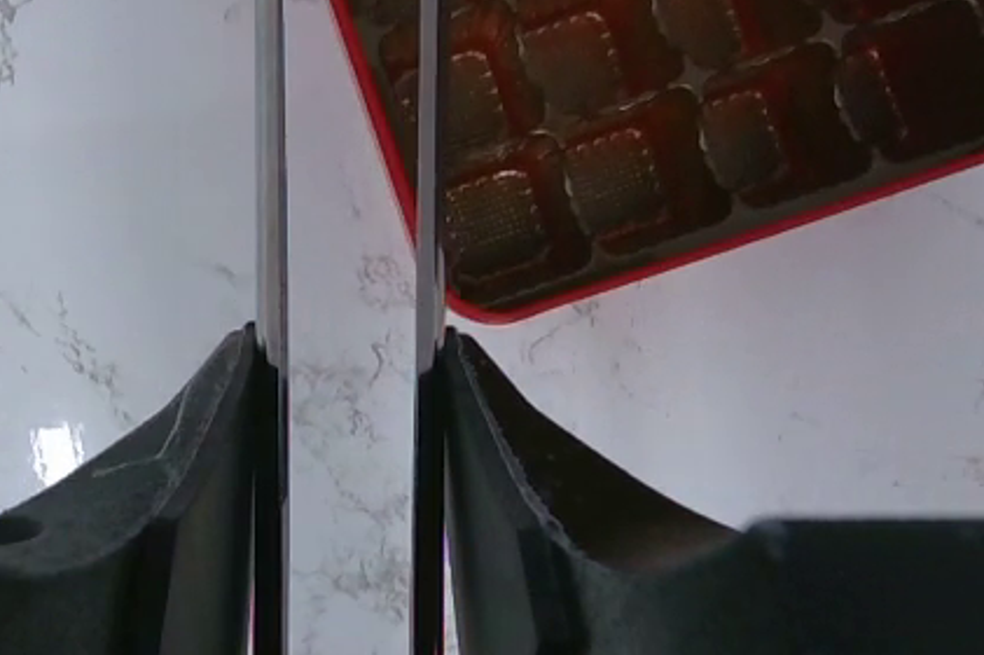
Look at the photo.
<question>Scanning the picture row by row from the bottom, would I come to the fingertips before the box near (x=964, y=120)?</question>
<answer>yes</answer>
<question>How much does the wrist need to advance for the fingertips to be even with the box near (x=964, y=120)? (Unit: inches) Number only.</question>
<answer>4.8</answer>
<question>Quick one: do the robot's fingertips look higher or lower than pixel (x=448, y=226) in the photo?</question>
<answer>lower</answer>
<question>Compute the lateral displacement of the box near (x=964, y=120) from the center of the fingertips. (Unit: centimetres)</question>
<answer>18.7 to the right</answer>
